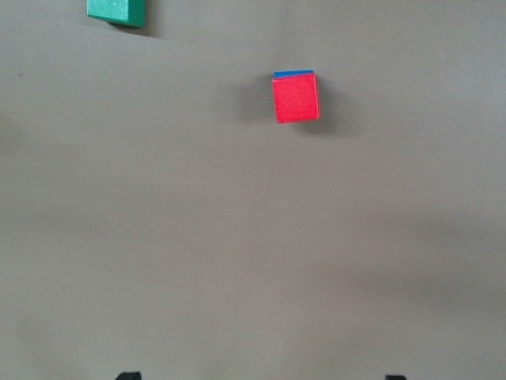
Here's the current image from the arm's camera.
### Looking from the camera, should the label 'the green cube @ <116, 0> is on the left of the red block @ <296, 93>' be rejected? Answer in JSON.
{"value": "no"}

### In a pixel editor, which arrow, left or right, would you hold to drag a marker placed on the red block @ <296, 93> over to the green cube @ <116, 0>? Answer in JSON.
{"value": "left"}

